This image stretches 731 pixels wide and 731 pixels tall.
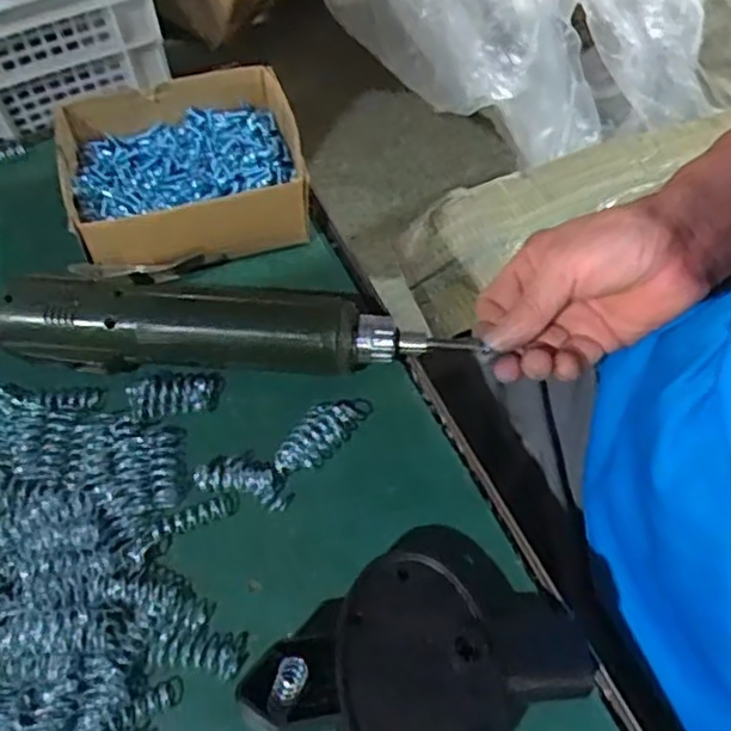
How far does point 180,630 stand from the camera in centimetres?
33.9

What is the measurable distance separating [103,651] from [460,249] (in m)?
0.42

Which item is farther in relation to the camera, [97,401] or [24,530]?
[97,401]

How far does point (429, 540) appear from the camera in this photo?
0.36 metres

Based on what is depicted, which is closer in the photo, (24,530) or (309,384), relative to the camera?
(24,530)

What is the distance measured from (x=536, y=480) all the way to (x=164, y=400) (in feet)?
0.71

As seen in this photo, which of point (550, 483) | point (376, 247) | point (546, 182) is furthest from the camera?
point (376, 247)

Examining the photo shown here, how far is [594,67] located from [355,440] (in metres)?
0.92

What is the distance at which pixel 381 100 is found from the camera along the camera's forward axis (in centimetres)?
135.1

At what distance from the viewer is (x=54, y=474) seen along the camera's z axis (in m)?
0.37

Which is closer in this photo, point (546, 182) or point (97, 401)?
point (97, 401)

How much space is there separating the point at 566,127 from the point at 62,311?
85.1cm

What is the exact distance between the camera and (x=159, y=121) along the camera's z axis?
44.9 cm

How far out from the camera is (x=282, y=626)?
1.135ft

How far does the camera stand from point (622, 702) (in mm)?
327

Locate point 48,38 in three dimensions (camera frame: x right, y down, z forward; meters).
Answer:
(-0.341, -0.351, 0.811)

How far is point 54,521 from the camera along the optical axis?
34.8 centimetres

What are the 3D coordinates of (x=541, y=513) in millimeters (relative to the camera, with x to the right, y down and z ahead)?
(101, 85, 434)

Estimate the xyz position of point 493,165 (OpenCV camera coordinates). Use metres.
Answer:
(0.229, -0.357, 1.348)

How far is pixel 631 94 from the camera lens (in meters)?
1.01

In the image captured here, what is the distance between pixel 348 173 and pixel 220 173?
3.093 feet

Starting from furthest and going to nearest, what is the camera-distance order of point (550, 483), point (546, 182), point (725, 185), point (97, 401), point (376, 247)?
point (376, 247), point (546, 182), point (550, 483), point (97, 401), point (725, 185)

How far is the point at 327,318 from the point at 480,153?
41.47 inches
